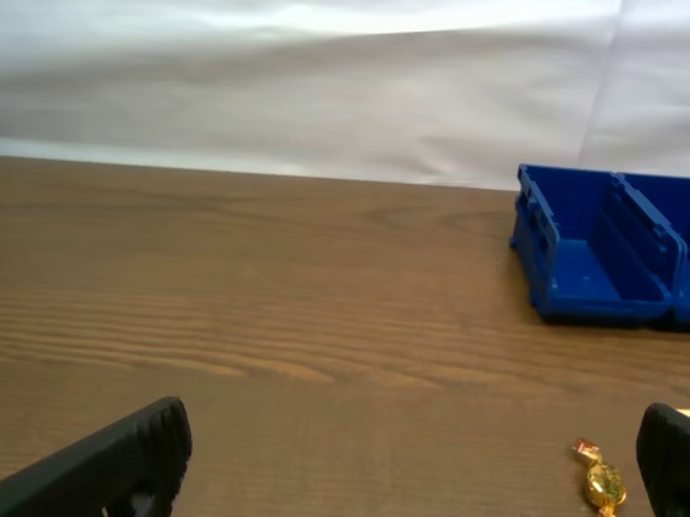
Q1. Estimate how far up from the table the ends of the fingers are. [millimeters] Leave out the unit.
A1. 165

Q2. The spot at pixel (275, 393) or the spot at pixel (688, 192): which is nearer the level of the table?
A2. spot at pixel (275, 393)

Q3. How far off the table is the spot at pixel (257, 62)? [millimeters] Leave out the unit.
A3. 138

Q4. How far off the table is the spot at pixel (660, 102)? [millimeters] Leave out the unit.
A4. 126

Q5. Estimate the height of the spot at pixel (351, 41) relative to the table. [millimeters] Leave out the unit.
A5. 168

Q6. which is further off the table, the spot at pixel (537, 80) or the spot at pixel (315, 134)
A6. spot at pixel (537, 80)

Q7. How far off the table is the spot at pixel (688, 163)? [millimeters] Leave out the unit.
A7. 55

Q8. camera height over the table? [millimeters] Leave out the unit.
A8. 247

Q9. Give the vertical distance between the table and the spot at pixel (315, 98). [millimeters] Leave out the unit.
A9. 102

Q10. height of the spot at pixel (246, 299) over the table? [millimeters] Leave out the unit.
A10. 0

